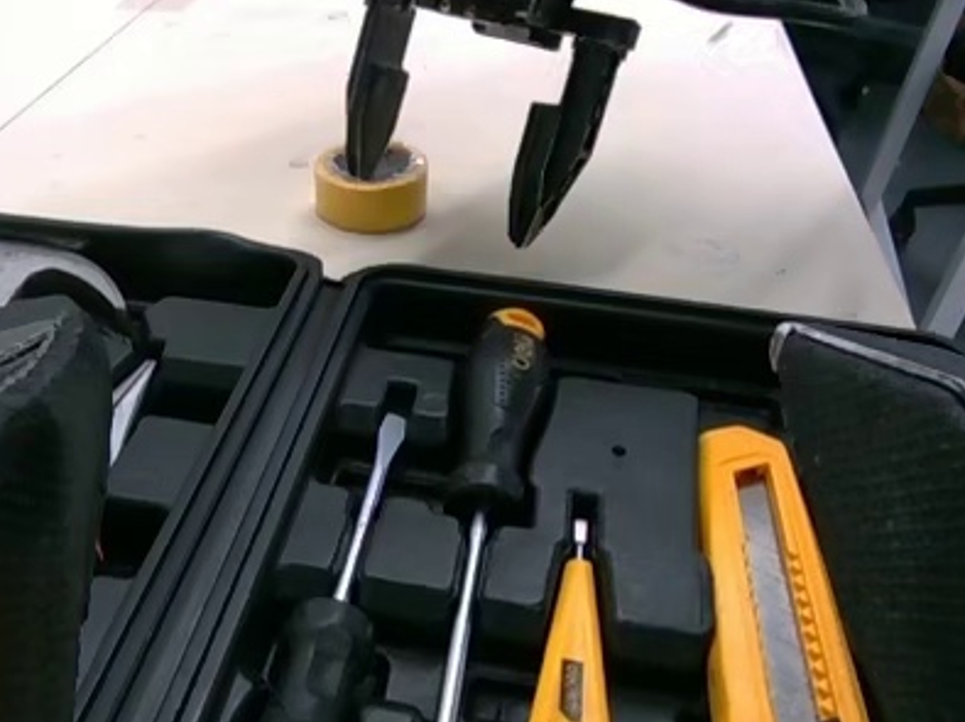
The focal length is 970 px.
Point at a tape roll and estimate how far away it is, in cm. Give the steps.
Pixel: (390, 201)
Endpoints: (314, 188), (424, 188)
Span in pixels = 424 - 314 = 110 px
True span ~ 4.5 cm
Depth = focal length * true span / span in pixels = 970 * 4.5 / 110 = 39.7 cm
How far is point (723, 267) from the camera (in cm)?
38.6
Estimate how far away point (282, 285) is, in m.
0.31
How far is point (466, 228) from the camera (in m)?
0.40
